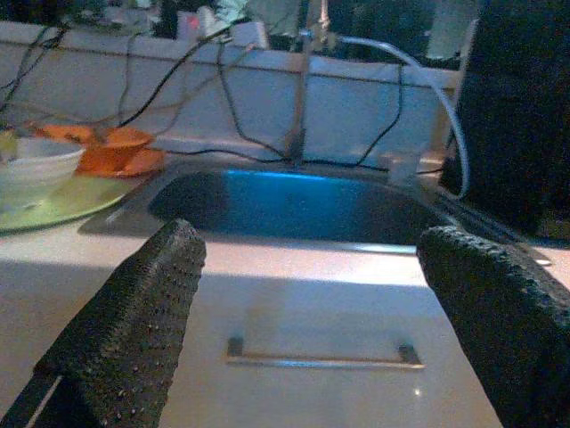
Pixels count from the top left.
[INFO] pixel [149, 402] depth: 68 millimeters
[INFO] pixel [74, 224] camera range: 391 millimeters
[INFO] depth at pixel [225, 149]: 806 millimeters
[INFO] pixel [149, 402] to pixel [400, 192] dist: 691 millimeters
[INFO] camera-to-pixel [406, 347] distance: 369 millimeters
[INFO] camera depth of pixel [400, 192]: 708 millimeters
